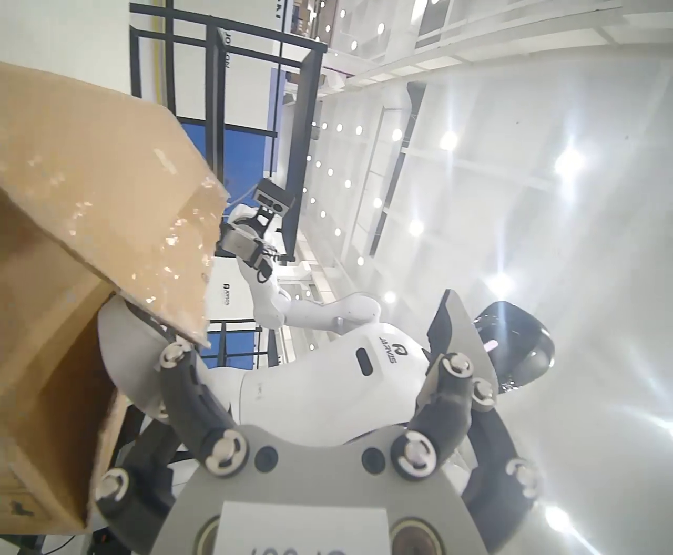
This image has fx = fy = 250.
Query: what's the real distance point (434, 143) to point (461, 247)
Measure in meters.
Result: Around 2.057 meters
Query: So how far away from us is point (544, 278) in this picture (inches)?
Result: Around 135.6 inches
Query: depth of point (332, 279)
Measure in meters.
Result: Around 6.773 meters
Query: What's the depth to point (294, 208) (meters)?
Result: Around 1.109 meters
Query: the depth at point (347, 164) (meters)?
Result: Around 6.589 meters
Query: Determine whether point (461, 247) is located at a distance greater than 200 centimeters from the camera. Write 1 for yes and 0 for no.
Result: 1
